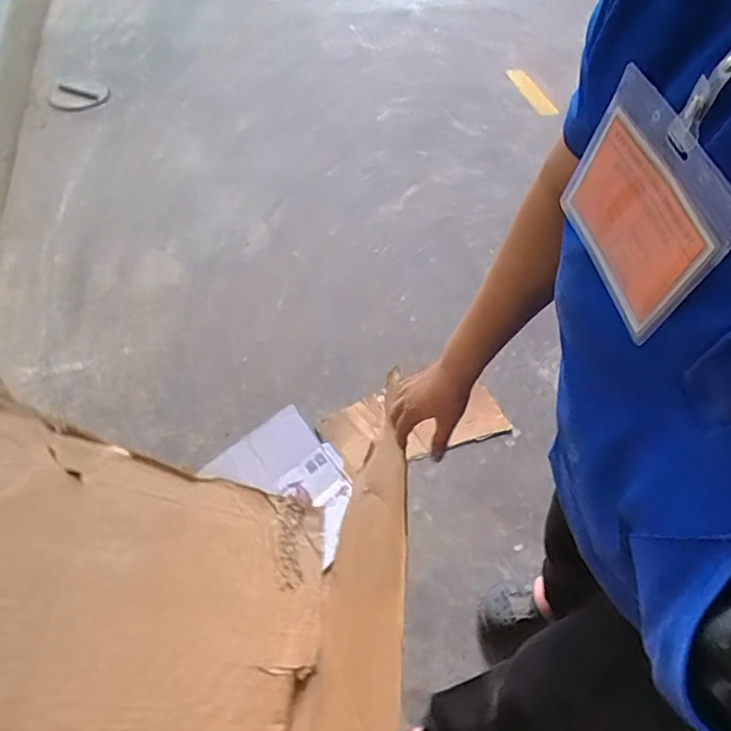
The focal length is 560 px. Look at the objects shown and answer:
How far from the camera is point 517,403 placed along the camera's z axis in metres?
1.482

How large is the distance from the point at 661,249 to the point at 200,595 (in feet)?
3.279

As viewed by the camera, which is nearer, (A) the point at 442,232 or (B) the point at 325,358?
(B) the point at 325,358

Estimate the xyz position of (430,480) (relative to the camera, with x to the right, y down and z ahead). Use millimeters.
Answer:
(155, 273, 1339)

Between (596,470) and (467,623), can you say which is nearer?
(596,470)

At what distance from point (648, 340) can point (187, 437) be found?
1312mm

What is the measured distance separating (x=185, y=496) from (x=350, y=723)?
1.788ft

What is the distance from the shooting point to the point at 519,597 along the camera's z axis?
115.6 centimetres

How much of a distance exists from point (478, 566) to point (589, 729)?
671 mm

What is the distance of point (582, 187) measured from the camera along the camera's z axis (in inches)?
11.60

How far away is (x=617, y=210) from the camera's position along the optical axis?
271mm

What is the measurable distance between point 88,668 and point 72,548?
174mm

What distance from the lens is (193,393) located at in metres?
1.471

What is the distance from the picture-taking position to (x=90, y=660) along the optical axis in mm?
857

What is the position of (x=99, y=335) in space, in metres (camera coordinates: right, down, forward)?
(-0.746, -0.087, 1.583)

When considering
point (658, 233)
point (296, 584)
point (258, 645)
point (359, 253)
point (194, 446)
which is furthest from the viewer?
point (359, 253)

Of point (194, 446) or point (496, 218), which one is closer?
point (194, 446)

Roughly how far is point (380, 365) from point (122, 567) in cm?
82.2

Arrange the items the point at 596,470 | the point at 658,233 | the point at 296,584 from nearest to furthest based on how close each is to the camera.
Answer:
the point at 658,233 → the point at 596,470 → the point at 296,584

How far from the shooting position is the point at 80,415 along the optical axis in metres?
1.393

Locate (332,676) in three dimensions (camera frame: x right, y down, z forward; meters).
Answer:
(-0.066, 0.620, 1.146)

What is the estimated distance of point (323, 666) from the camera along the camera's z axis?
3.769 feet

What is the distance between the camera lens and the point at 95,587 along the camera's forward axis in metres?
0.909
